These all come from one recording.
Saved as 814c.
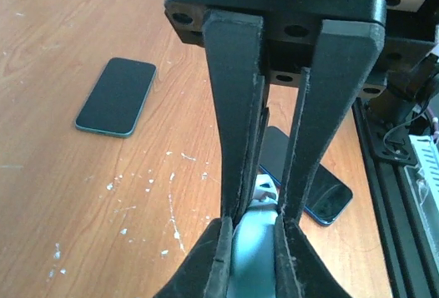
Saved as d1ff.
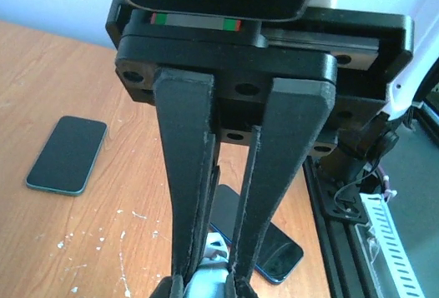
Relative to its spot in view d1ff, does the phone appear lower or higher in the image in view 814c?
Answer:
higher
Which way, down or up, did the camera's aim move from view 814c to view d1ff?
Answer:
up
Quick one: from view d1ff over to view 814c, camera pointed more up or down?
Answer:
down
